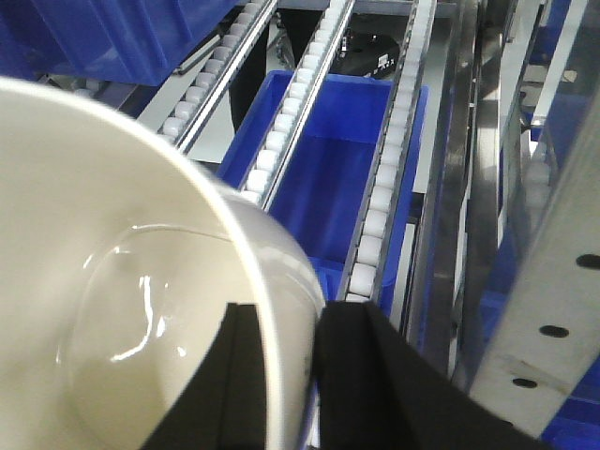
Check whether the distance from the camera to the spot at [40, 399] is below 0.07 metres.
Nope.
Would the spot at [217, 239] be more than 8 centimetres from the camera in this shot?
Yep.
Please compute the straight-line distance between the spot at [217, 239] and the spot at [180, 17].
The distance is about 49.3 centimetres.
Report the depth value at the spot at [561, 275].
Approximately 22.4 centimetres.
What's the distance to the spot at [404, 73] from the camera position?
The camera is 65.9 centimetres from the spot at [404, 73].
